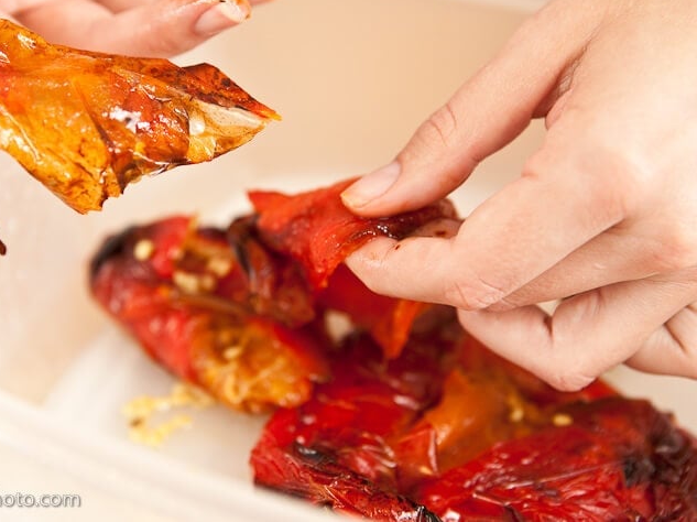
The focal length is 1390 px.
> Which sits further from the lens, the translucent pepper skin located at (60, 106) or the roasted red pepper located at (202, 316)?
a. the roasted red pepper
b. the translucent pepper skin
a
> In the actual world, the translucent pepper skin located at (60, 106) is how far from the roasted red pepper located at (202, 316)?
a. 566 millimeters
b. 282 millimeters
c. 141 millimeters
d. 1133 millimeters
c
